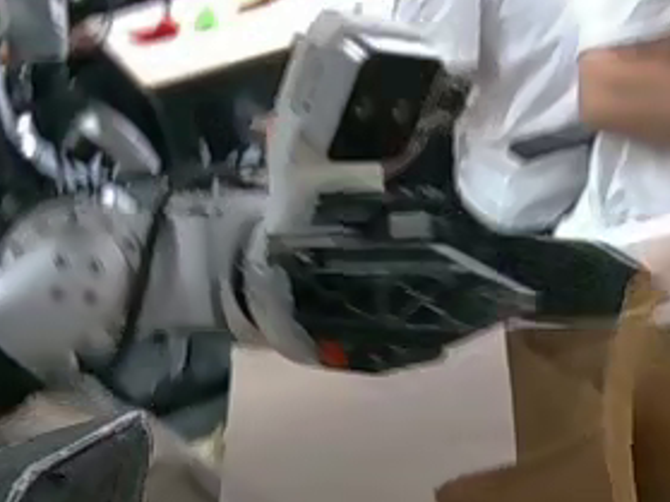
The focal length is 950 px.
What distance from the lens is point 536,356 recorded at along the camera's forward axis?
25.0 centimetres

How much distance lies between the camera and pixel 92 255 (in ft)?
1.251

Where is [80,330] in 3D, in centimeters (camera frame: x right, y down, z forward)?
(-10.0, 3.2, 38.3)

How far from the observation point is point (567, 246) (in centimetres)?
29.6

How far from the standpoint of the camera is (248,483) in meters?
0.473

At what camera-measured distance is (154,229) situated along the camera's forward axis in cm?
38.2

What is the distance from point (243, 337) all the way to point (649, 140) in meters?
0.691

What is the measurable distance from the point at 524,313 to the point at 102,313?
0.578ft

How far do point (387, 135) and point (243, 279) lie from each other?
0.081 metres

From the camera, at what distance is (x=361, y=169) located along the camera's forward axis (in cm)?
31.7

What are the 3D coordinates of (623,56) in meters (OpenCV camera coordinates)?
(0.289, -0.194, 0.945)

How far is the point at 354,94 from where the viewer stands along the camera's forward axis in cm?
31.6

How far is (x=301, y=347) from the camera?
0.337 meters

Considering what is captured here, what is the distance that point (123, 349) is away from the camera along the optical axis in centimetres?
39.3

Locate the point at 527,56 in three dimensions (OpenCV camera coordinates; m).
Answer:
(0.231, -0.232, 1.141)
